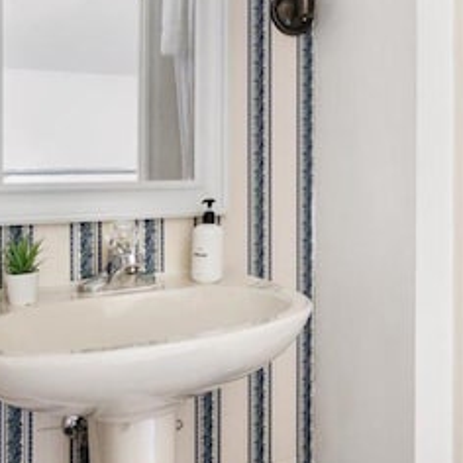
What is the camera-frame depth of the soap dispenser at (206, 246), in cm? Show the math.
Edges: (207, 197), (206, 284)
True span across the view ≈ 20.3 cm
Apparent span = √((207 - 206)² + (284 - 197)²) = 87 px
Focal length ≈ 610 px
Depth = focal length × true span / apparent span = 610 × 20.3 / 87 = 142.3 cm
